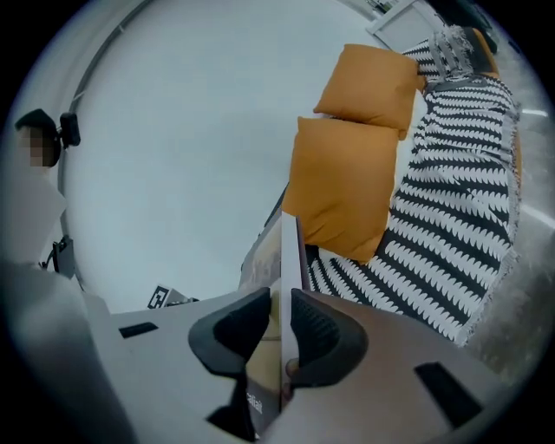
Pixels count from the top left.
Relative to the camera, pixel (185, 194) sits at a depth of 56.5 cm.
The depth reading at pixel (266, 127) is 51.7 cm.
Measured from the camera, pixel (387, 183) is 30.6 cm away.
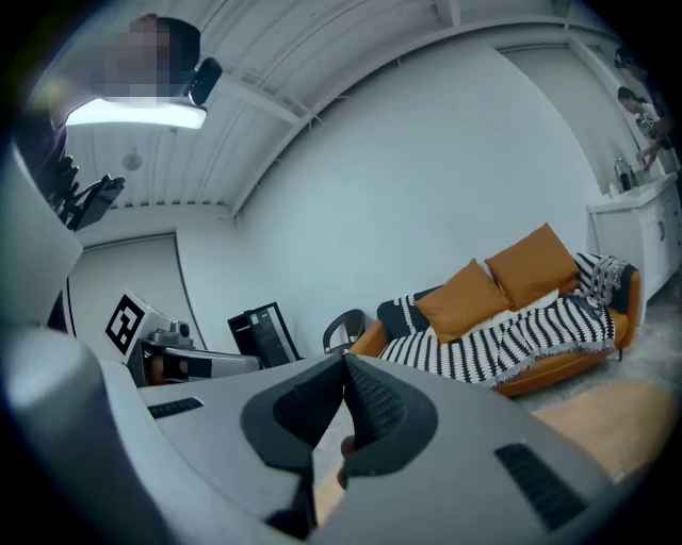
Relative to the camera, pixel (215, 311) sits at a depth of 189.5 cm.
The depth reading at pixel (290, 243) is 191.1 cm.
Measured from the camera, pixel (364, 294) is 151.7 cm away.
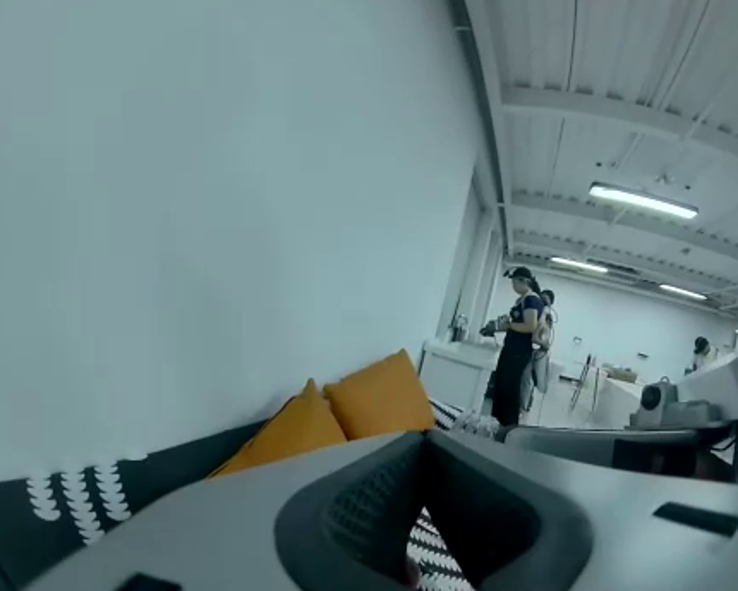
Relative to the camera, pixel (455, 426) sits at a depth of 114.0 cm.
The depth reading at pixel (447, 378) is 166.6 cm.
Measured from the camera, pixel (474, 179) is 263.0 cm away.
